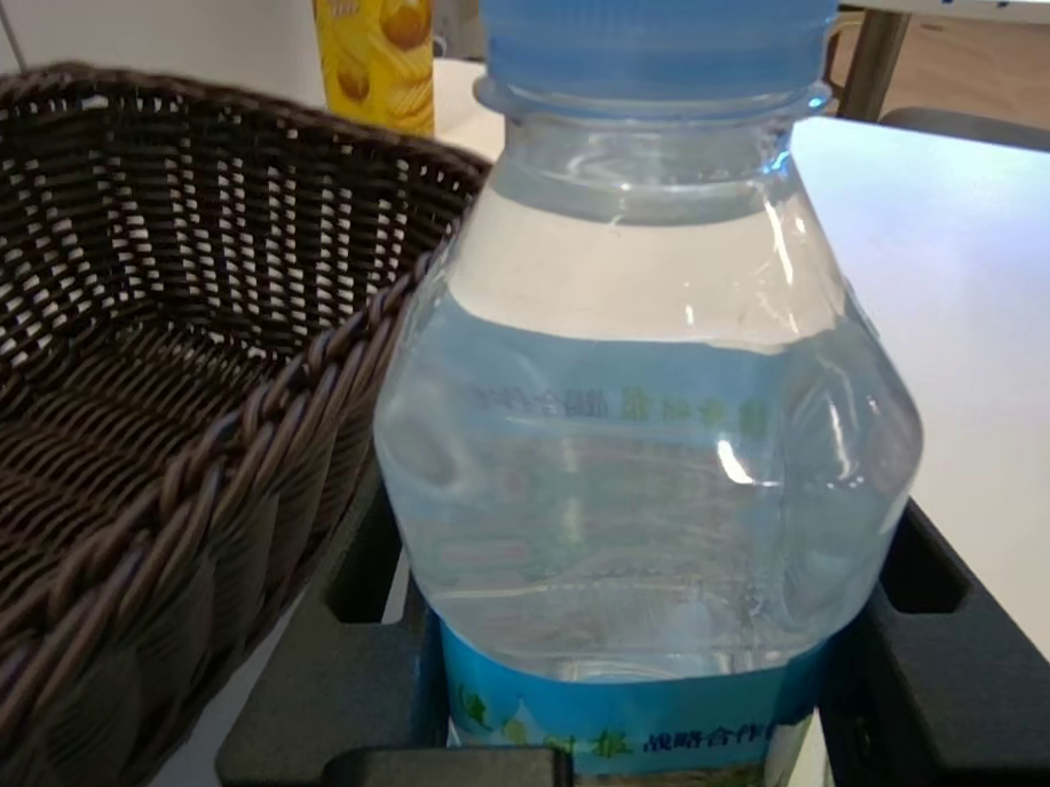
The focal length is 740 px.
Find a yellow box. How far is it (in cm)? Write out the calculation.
Position in the image: (376, 49)
Opposite edges: (322, 68), (432, 68)
Size in pixels = 432 - 322 = 110 px
Real size ≈ 7.0 cm
Depth = focal length · real size / size in pixels = 740 · 7.0 / 110 = 47.1 cm
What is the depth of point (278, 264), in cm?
30.6
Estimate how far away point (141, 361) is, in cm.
31.2
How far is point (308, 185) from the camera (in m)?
0.287
